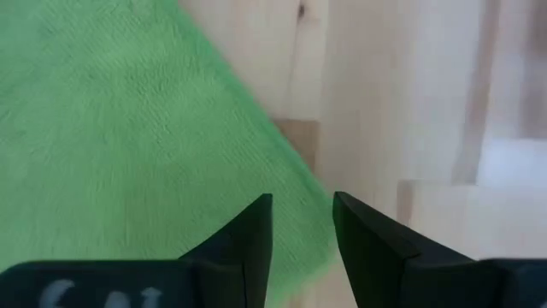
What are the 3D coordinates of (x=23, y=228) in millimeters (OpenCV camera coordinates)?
(-110, 31, 119)

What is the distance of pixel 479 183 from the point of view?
0.140 m

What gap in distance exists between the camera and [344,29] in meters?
0.125

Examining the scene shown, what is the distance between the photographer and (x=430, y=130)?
0.134 m

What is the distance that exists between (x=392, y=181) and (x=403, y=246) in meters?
0.078

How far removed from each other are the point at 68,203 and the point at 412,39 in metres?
0.173

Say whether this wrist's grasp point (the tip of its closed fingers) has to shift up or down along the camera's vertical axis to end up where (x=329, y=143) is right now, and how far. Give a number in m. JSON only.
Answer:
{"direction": "up", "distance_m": 0.026}

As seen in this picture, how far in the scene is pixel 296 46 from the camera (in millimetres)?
124

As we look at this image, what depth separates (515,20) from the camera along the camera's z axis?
0.133 meters

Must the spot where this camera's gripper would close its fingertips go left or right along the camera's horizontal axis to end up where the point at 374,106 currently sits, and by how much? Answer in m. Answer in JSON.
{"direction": "right", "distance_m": 0.036}

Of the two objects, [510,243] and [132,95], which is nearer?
[132,95]

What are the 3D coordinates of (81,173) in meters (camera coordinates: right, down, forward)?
(-0.085, 0.007, 0.120)

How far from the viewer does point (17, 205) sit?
0.387 feet

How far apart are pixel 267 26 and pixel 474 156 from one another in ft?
0.393

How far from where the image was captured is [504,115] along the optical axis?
0.138 meters

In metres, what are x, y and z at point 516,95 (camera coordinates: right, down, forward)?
(0.121, -0.031, 0.137)

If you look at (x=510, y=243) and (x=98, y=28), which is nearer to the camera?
(x=98, y=28)

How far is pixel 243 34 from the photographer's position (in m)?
0.121

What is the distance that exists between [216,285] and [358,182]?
0.344 ft

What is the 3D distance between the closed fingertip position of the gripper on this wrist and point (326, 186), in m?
0.027

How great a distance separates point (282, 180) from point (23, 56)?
0.119m

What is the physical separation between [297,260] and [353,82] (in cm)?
8.8

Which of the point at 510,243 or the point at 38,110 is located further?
the point at 510,243

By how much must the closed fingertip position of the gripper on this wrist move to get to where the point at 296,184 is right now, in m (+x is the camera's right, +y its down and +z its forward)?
(-0.001, -0.006, 0.020)

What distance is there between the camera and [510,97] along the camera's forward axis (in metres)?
0.137
